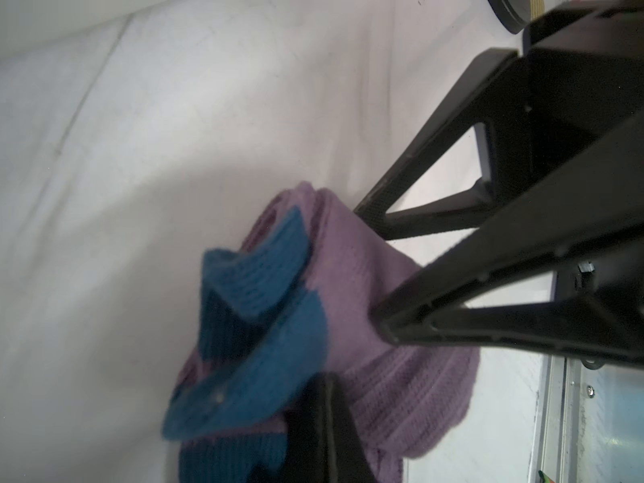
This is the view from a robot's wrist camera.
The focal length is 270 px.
<question>the depth at the spot at (522,411)?</question>
<answer>roughly 190 millimetres</answer>
<question>Work out how far the spot at (405,59) is from the camera's viewpoint.</question>
<answer>roughly 188 millimetres</answer>
<question>distance camera the spot at (59,268)</question>
<answer>roughly 73 millimetres</answer>
<question>Which is the far one, the spot at (599,426) or the spot at (174,277)?</question>
<answer>the spot at (599,426)</answer>
<question>what depth is the spot at (220,60) at</question>
<answer>roughly 109 millimetres</answer>
<question>Find the distance between the spot at (116,24) and the camera.</question>
<answer>roughly 90 millimetres</answer>
<question>need distance the spot at (220,60) to the spot at (405,59)</question>
<answer>roughly 139 millimetres</answer>
<question>What's the 3D distance the spot at (116,24) to the spot at (174,277)?</question>
<answer>roughly 82 millimetres</answer>
